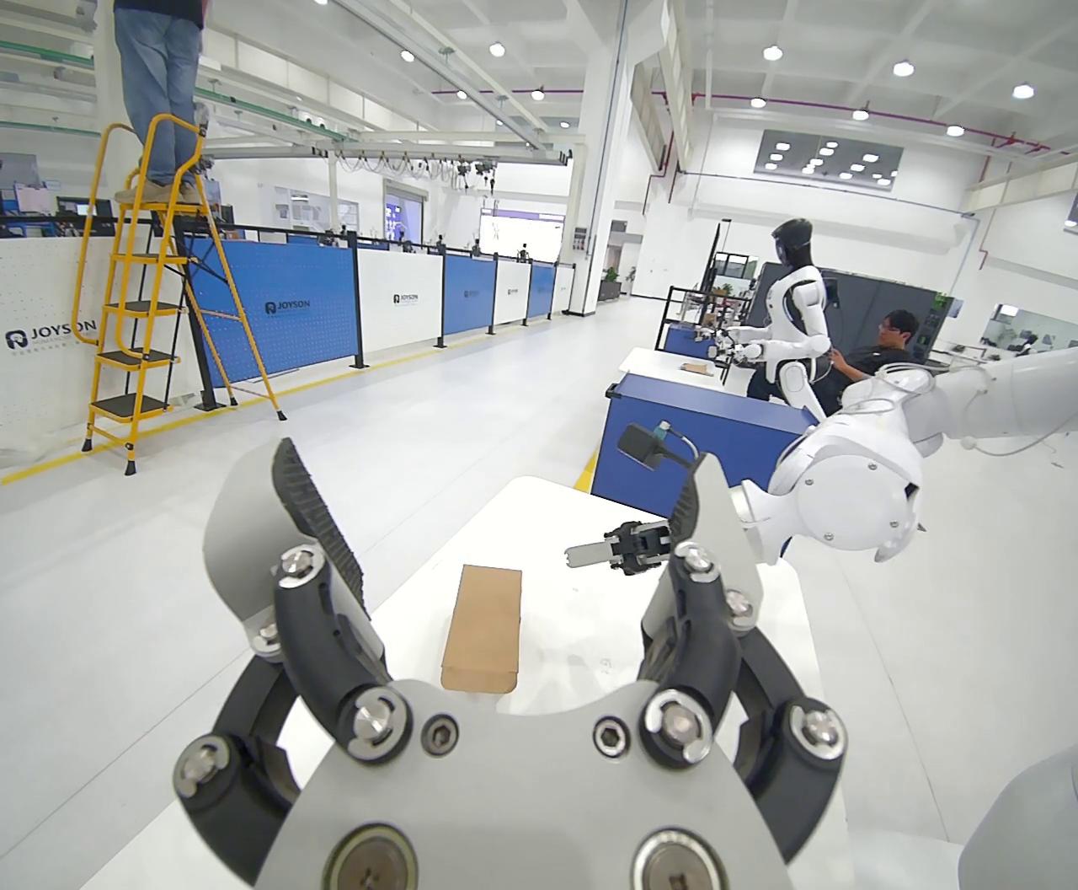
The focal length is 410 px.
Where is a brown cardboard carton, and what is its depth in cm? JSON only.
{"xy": [481, 659], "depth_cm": 42.7}
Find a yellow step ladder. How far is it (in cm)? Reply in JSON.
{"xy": [129, 409], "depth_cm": 195.5}
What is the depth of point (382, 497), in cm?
197.9
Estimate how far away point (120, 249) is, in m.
1.911
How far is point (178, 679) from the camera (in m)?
1.067
